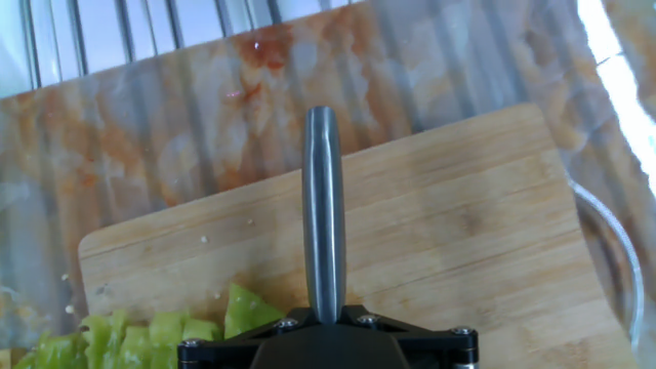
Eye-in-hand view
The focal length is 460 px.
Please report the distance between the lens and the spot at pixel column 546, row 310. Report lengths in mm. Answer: 301 mm.
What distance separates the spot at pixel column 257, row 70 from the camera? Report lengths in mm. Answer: 364 mm.
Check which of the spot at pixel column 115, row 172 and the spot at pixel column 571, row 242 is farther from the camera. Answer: The spot at pixel column 115, row 172.
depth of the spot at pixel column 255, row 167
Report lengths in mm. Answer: 349 mm.
